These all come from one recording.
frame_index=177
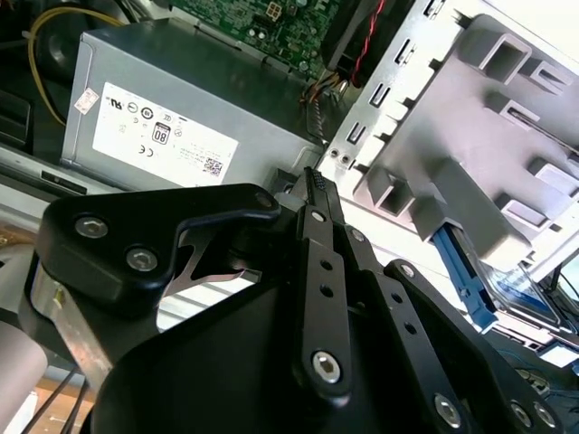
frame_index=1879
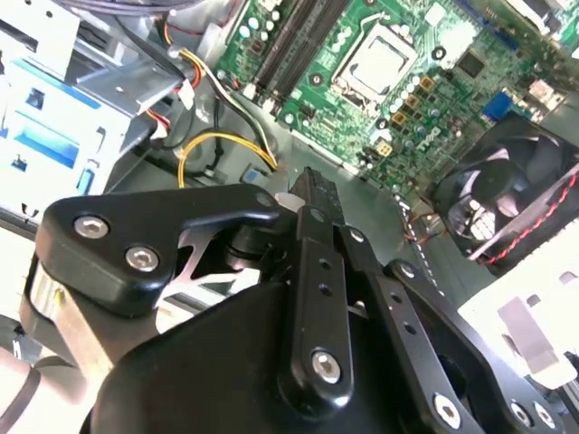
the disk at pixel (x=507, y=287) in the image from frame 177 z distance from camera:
306 millimeters.
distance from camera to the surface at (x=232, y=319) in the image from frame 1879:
74 millimeters.
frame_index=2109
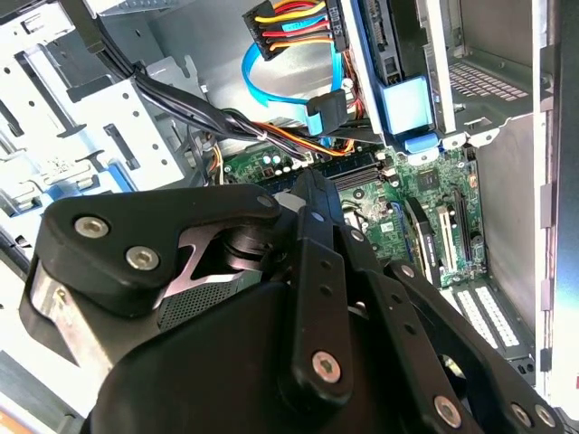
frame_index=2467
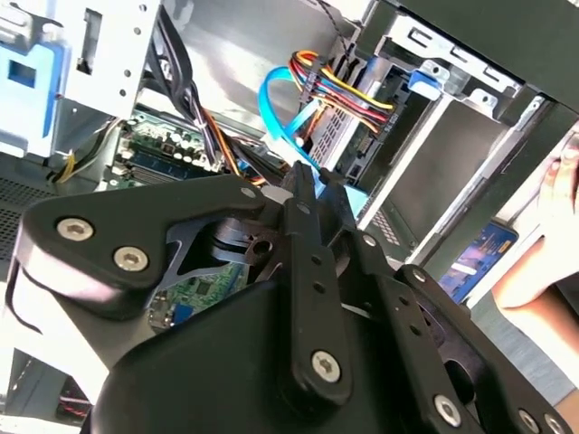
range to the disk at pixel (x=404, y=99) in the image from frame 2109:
188 millimeters.
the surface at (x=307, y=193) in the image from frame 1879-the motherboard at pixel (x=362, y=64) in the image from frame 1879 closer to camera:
The surface at (x=307, y=193) in the image from frame 1879.
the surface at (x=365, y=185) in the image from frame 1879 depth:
362 millimeters.
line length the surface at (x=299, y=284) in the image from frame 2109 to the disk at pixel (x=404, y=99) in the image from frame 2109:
143 millimeters.
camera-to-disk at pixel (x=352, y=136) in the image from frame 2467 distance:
213 millimeters.
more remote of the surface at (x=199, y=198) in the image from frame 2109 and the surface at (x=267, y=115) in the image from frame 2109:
The surface at (x=267, y=115) in the image from frame 2109.
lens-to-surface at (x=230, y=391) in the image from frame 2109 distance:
60 millimeters.
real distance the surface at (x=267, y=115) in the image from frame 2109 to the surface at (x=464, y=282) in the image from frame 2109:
311 millimeters.
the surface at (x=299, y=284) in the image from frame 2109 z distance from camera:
82 millimeters.
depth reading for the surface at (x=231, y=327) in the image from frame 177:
71 millimeters.
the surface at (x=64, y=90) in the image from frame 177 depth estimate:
330 millimeters.
